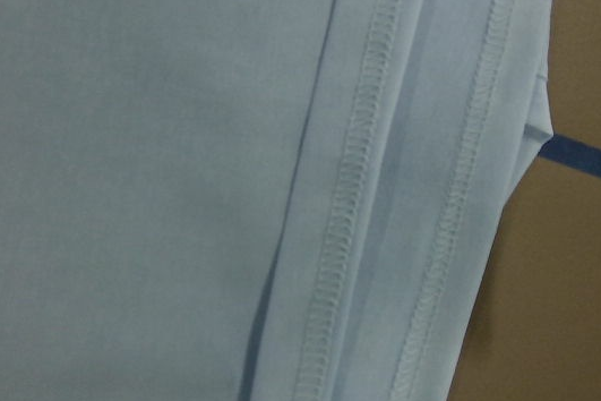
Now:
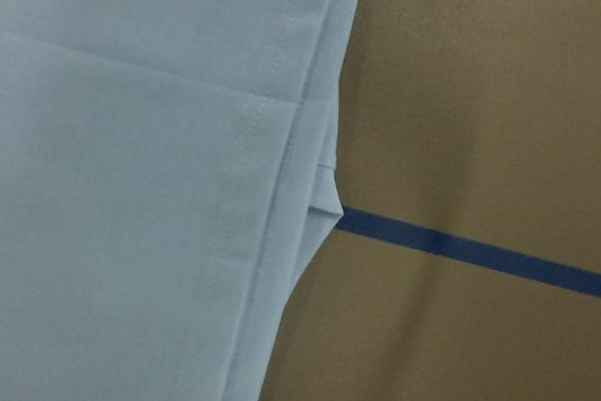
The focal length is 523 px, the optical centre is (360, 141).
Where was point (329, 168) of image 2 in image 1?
[543, 78]
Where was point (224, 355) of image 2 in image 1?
[426, 301]
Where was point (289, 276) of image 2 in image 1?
[496, 208]
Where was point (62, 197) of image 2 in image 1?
[243, 93]
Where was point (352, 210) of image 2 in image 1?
[561, 133]
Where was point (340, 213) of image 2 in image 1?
[549, 134]
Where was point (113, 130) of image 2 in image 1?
[307, 14]
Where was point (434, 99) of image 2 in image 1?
out of view
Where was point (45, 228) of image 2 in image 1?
[221, 131]
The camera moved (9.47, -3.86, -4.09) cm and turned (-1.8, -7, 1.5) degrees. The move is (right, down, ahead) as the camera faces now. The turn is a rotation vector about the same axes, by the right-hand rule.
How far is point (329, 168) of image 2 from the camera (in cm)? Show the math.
Match in image 1: (543, 78)
Lens distortion: small
Without the rotation = (543, 78) rotated by (1.8, 7, -1.5) degrees = (617, 52)
Shift in x = 617 - 329 = 288 px
Pixels from centre = 617 - 360 = 257 px
Depth = (focal length · move right - pixels from centre · move ahead) / shift = (523 · 9.47 - 257 · (-4.09)) / 288 = (4952.81 - (-1051.13)) / 288 = 6003.94 / 288 = 20.8 cm
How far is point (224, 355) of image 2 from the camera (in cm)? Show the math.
Match in image 1: (426, 301)
Lens distortion: small
Without the rotation = (426, 301) rotated by (1.8, 7, -1.5) degrees = (495, 284)
Shift in x = 495 - 224 = 271 px
Pixels from centre = 495 - 360 = 135 px
Depth = (focal length · move right - pixels from centre · move ahead) / shift = (523 · 9.47 - 135 · (-4.09)) / 271 = (4952.81 - (-552.15)) / 271 = 5504.96 / 271 = 20.3 cm
